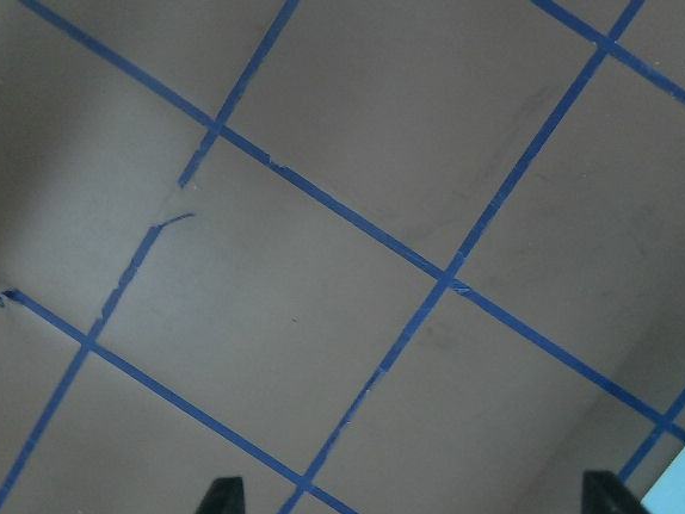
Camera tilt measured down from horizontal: 82 deg
